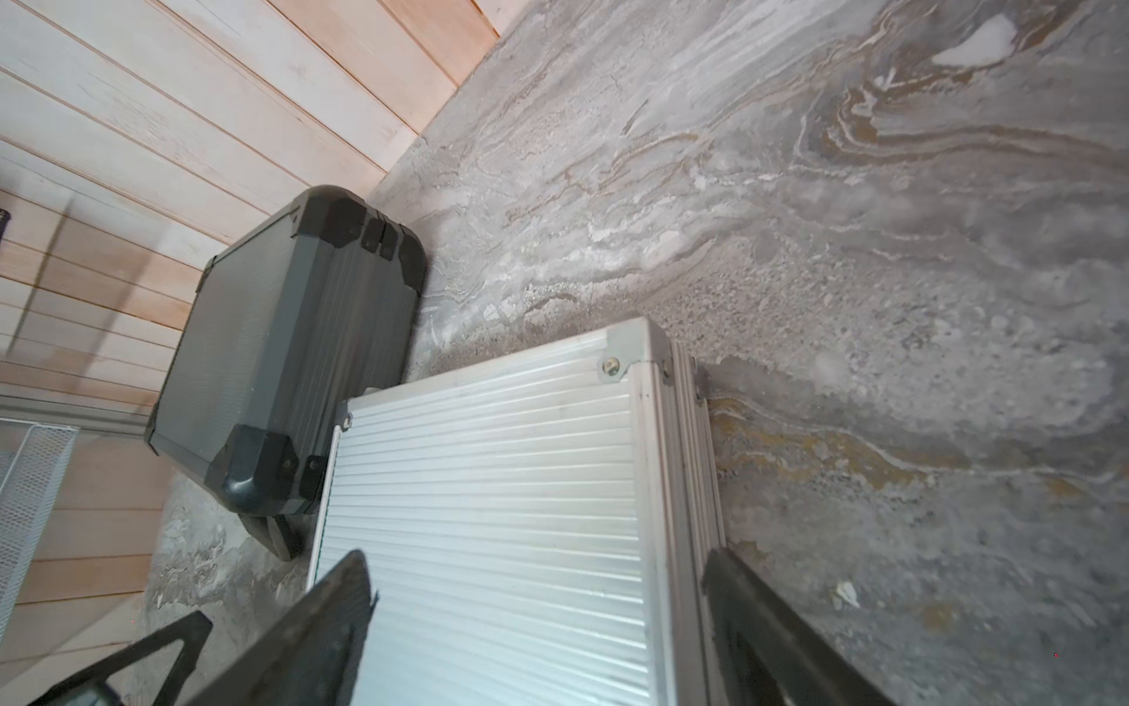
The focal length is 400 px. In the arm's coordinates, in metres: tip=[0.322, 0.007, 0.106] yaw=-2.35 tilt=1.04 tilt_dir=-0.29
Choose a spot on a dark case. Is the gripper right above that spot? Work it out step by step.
Dark case: pixel (296, 334)
Where the gripper would land: (619, 565)
Gap right in the picture ≈ -0.206 m
Gap up in the picture ≈ 0.118 m
Picture right, in the arm's axes = (cos(yaw), sin(yaw)) = (cos(-2.35), sin(-2.35)) = (-0.703, -0.711)
Picture up, in the arm's axes = (-sin(yaw), cos(yaw)) = (0.711, -0.703)
Move = gap right × picture right + gap up × picture up = -0.206 × (-0.703, -0.711) + 0.118 × (0.711, -0.703) = (0.229, 0.064) m
Goal = tip + move = (0.322, 0.007) + (0.229, 0.064) = (0.551, 0.071) m
Distance to move = √(0.229² + 0.064²) = 0.238 m
Lined up (within 0.02 m)? 0.238 ≥ 0.02, so no
